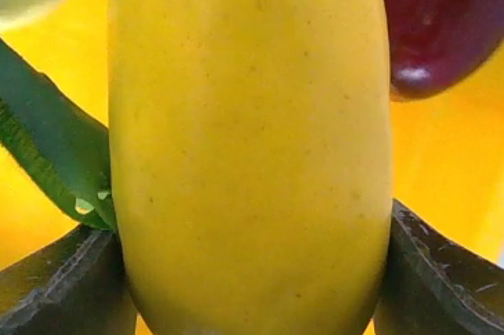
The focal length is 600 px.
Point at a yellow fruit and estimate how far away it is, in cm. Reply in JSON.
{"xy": [250, 113], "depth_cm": 9.0}
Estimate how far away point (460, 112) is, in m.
0.219
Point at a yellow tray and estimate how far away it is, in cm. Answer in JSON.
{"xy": [470, 134], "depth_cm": 21.2}
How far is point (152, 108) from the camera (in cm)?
9.5
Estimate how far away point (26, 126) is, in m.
0.118
